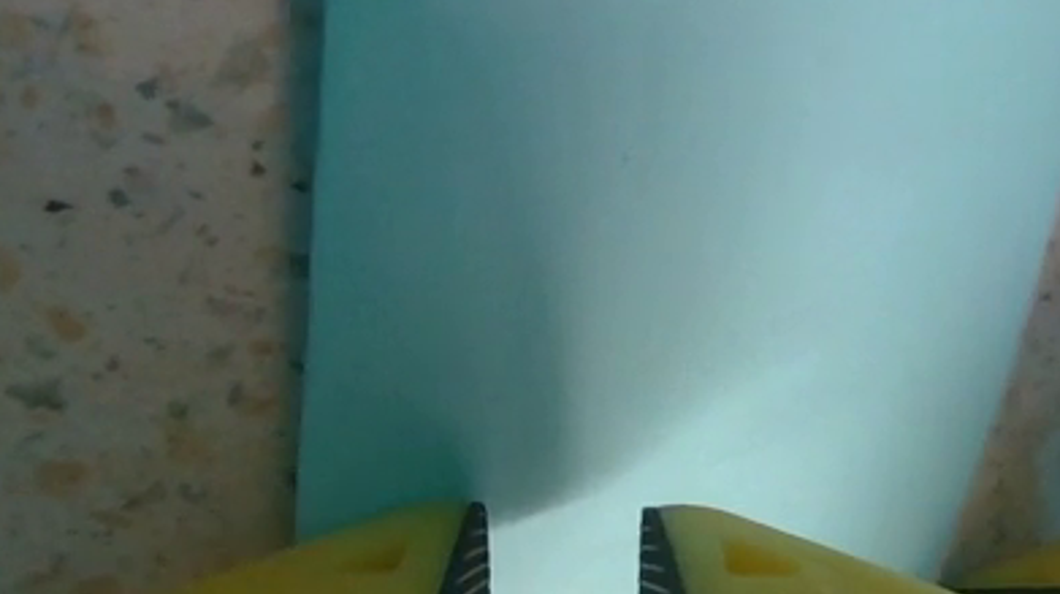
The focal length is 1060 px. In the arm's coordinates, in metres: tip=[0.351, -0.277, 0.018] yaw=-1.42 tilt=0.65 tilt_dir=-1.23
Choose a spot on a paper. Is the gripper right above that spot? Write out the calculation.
Paper: pixel (714, 4)
Going straight down, the gripper lands at: (516, 506)
Gap right in the image ≈ 0.022 m
Gap up in the image ≈ 0.045 m
Image right, in the arm's axes = (cos(yaw), sin(yaw)) = (cos(-1.42), sin(-1.42)) = (0.150, -0.989)
Image up, in the arm's axes = (-sin(yaw), cos(yaw)) = (0.989, 0.150)
Move = gap right · image right + gap up · image up = 0.022 · (0.150, -0.989) + 0.045 · (0.989, 0.150) = (0.048, -0.015) m
Goal = tip + move = (0.351, -0.277) + (0.048, -0.015) = (0.399, -0.292) m
Length of the move = √(0.048² + (-0.015)²) = 0.050 m
Lined up (within 0.02 m)? 0.050 ≥ 0.02, so no
